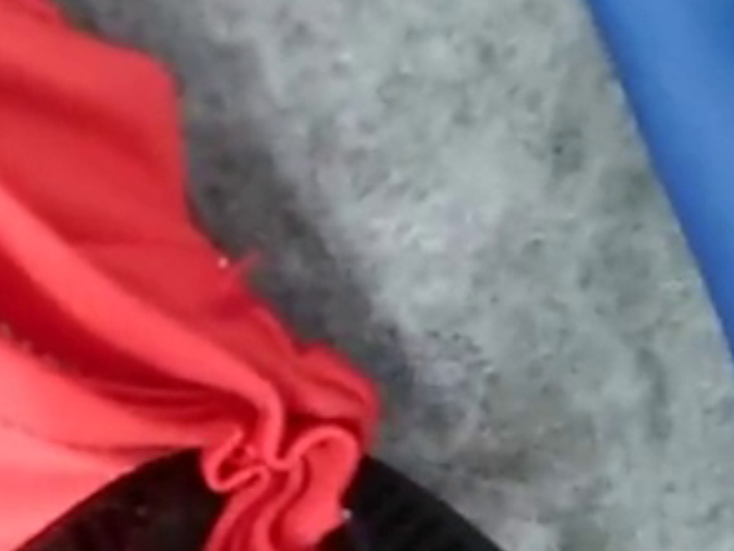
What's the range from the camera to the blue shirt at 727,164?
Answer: It's roughly 9.3 cm from the lens.
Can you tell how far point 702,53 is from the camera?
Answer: Around 8.9 cm.
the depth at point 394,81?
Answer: Somewhere near 10.3 cm.
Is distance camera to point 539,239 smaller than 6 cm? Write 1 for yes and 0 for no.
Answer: 0
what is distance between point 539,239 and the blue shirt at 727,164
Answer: Somewhere around 2.1 cm.
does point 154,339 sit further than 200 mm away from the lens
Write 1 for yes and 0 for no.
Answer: 0
